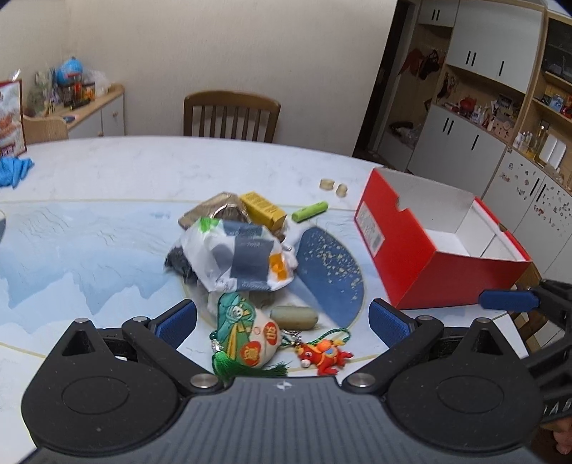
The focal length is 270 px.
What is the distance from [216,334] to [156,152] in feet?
1.633

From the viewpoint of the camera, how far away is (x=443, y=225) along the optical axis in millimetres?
521

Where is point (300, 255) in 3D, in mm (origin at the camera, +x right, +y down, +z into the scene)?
(25, 25, 385)

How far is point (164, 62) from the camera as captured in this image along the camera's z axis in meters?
0.974

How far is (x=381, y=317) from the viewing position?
119mm

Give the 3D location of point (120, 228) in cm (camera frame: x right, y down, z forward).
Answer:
(-24.4, -1.4, 34.9)

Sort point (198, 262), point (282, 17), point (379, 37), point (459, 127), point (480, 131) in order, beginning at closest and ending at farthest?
point (198, 262), point (282, 17), point (379, 37), point (480, 131), point (459, 127)

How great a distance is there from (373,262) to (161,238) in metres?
0.322

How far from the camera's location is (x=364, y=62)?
1165 mm

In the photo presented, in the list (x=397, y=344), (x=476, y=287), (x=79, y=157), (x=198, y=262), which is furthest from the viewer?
(x=79, y=157)

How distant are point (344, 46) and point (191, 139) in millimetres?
1022

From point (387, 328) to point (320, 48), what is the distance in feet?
4.588

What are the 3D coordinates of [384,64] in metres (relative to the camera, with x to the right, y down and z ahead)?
(1.226, -2.093, 2.566)

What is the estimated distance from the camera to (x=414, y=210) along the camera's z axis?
19.25 inches

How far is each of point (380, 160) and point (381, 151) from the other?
185mm

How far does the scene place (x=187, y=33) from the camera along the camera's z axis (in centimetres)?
90.7

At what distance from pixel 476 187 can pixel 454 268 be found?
82.73 inches

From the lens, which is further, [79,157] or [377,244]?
[79,157]

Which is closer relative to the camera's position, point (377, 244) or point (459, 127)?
point (377, 244)

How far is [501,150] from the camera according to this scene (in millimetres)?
1495

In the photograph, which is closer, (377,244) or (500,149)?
(377,244)

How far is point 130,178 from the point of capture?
456 millimetres

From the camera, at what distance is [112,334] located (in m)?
0.084
